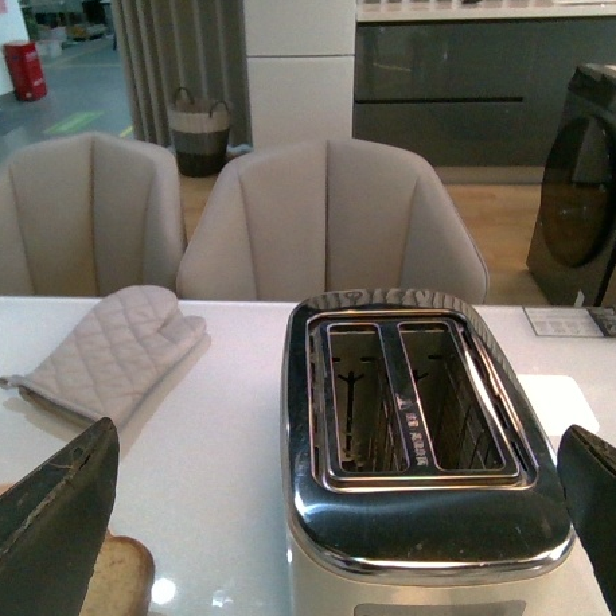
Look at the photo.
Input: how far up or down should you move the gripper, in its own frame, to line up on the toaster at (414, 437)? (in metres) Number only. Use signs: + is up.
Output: -0.147
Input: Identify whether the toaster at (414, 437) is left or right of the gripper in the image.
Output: right
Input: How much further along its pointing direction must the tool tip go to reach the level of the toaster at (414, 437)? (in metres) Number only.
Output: 0.162
